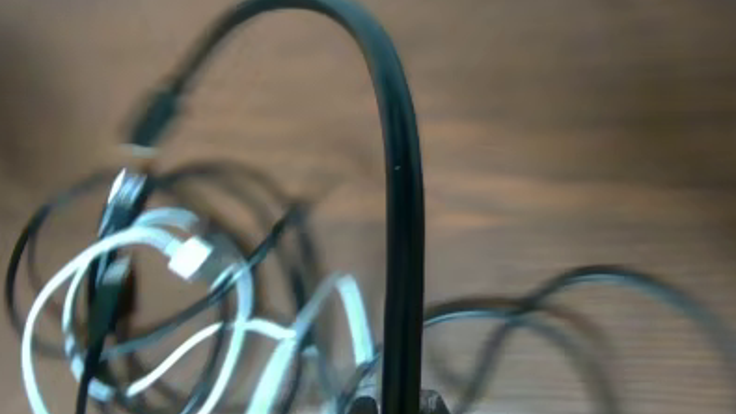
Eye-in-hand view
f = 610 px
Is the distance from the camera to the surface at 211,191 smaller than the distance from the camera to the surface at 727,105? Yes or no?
no
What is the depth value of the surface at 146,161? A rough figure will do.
13 inches
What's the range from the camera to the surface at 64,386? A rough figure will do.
12 inches
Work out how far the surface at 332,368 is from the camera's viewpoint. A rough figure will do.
11 inches
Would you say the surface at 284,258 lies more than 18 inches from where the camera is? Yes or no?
no
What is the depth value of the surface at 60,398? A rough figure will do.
12 inches
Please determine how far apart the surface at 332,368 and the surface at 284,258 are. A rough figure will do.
2 inches
